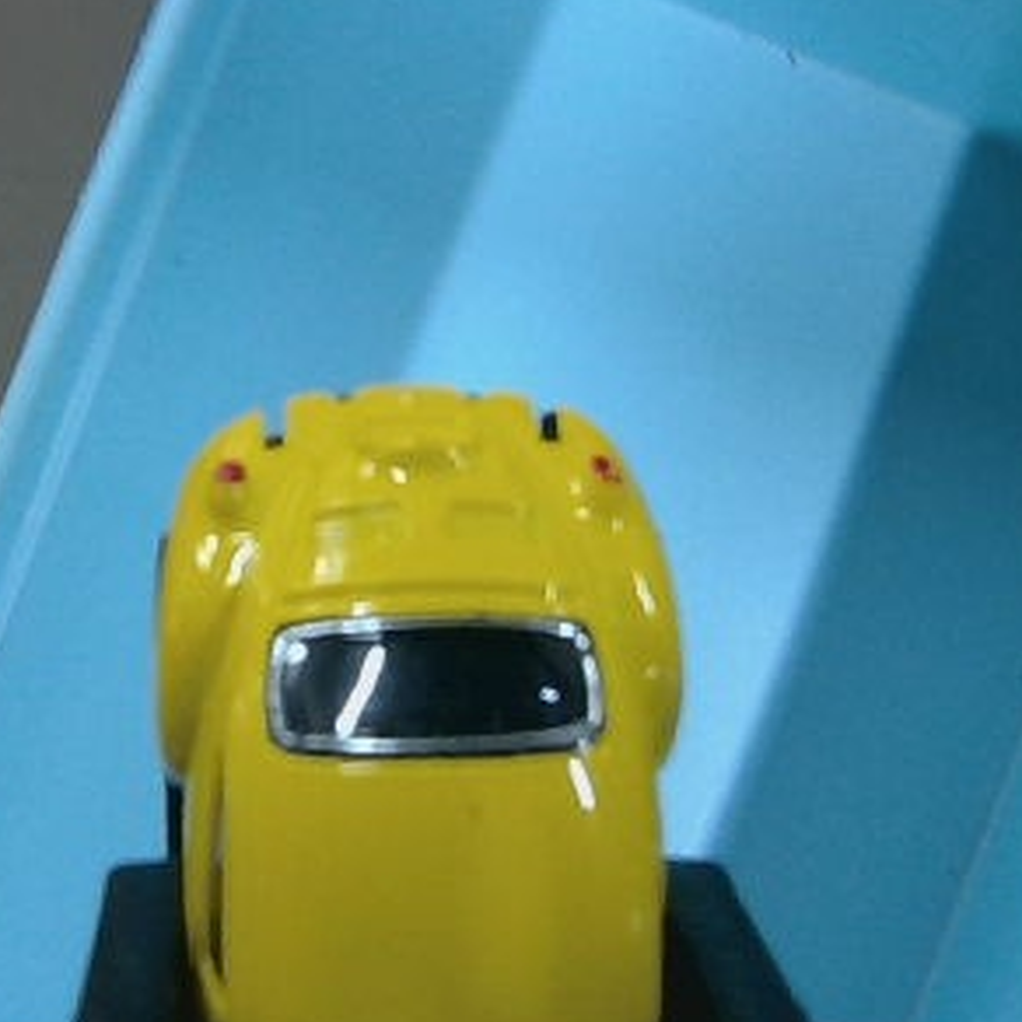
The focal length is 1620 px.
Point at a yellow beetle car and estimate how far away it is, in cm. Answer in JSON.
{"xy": [421, 670], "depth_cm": 13.6}
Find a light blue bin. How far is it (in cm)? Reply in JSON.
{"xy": [593, 71], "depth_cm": 33.5}
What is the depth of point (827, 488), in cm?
34.4
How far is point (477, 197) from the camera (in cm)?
33.4
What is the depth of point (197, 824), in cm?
14.0
